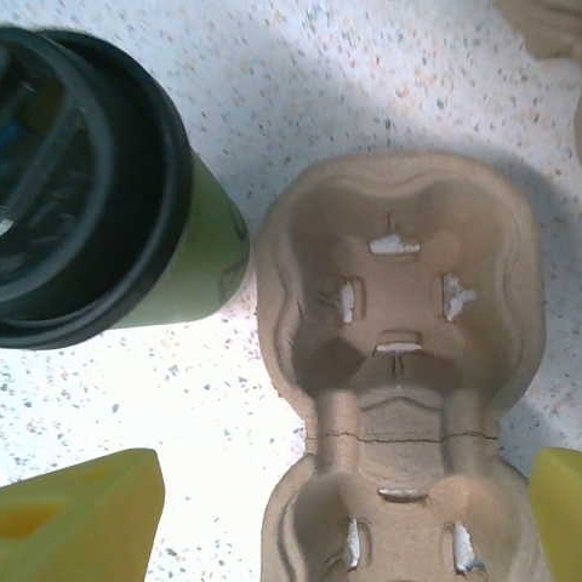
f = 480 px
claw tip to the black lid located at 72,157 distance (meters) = 0.096
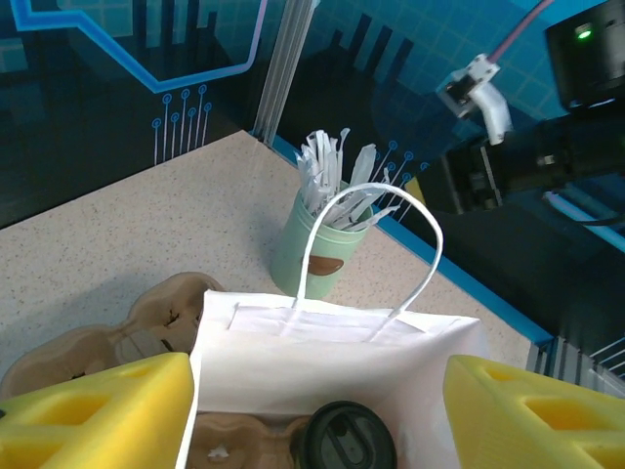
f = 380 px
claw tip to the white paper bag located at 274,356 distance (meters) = 0.226
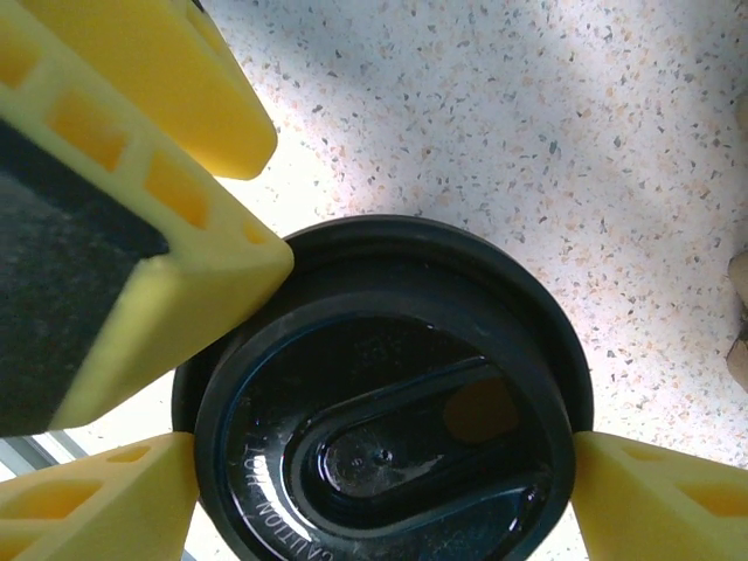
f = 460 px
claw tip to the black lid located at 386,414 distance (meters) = 0.015
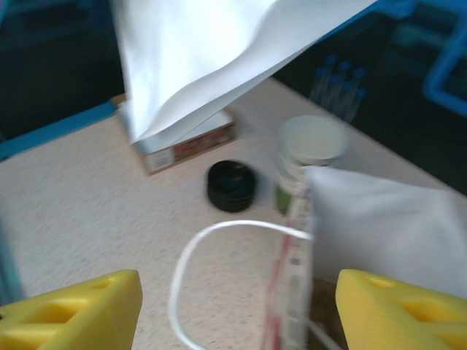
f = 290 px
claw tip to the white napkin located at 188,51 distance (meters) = 0.146
